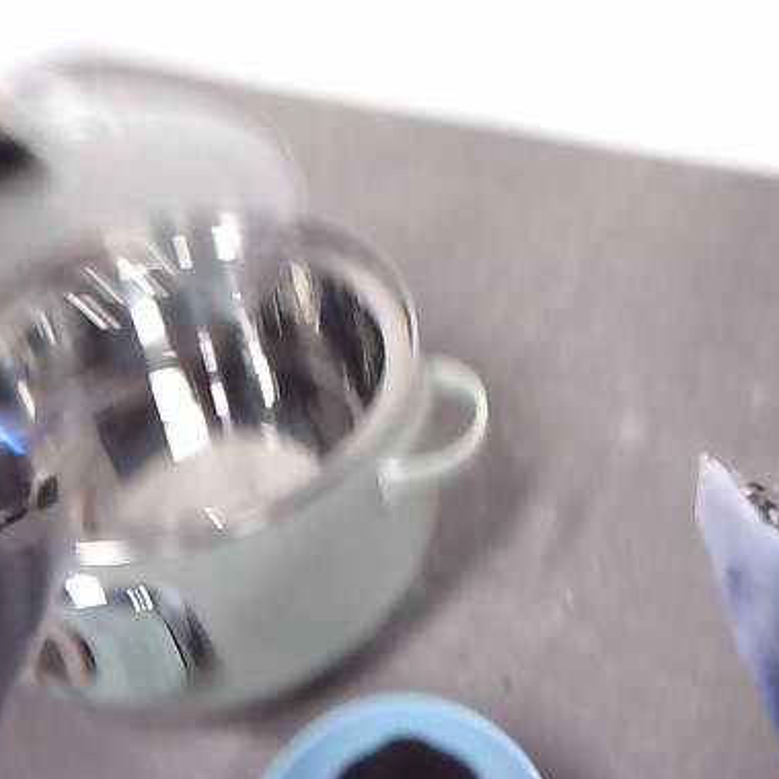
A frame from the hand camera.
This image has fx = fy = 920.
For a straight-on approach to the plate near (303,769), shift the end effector thirty-five millimetres to the left and two hundred twenty-nine millimetres down.
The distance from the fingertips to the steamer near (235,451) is four hundred thirty millimetres.
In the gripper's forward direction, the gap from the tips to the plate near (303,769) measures one hundred sixty-seven millimetres.
